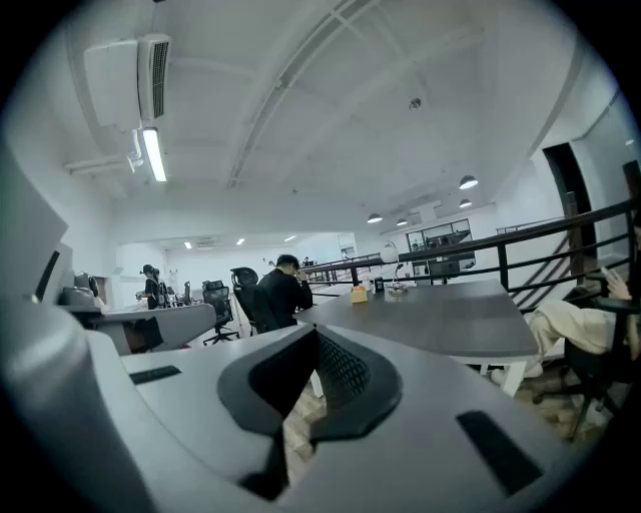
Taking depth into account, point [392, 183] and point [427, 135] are 80.1 inches apart.
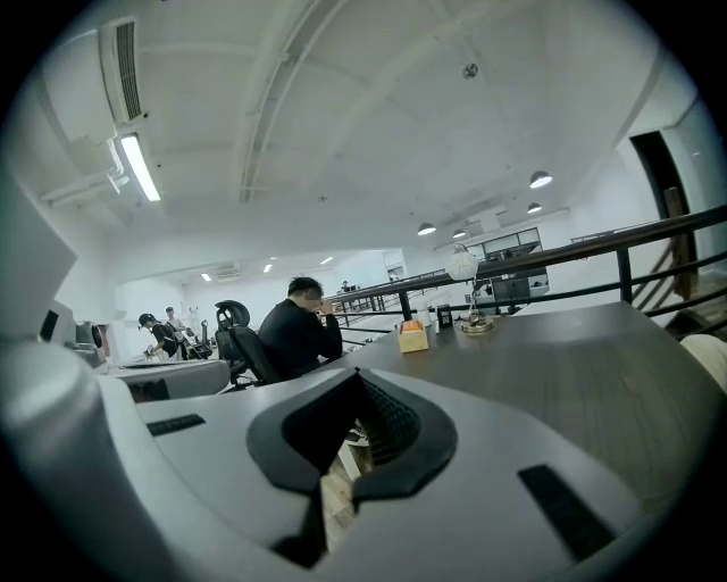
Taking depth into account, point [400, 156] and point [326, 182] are 66.2 inches apart.
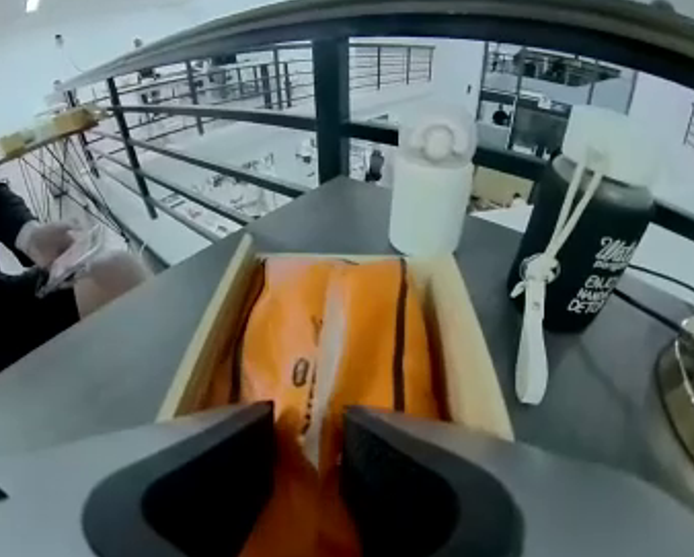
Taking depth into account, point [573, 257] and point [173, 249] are 64.4 inches apart.
